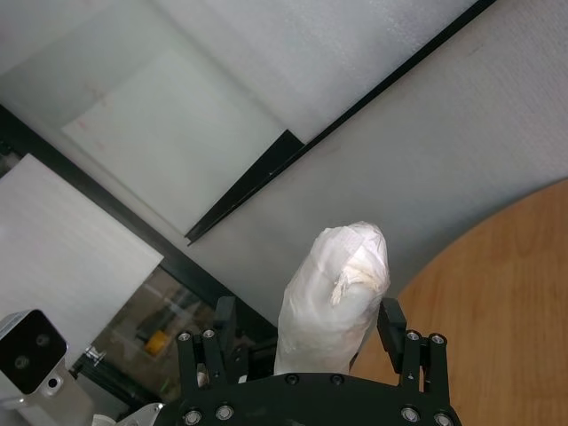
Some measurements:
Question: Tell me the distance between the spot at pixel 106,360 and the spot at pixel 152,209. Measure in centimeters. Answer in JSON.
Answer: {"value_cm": 307.6}

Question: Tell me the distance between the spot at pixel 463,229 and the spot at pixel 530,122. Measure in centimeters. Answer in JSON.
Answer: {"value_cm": 25.0}

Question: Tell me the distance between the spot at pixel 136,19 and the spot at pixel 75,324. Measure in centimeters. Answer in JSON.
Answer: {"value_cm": 183.6}

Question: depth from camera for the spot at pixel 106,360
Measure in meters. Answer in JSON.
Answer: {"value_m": 4.006}

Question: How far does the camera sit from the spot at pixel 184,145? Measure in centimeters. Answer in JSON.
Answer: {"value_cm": 102.6}

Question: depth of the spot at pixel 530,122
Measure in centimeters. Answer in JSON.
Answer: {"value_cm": 41.8}

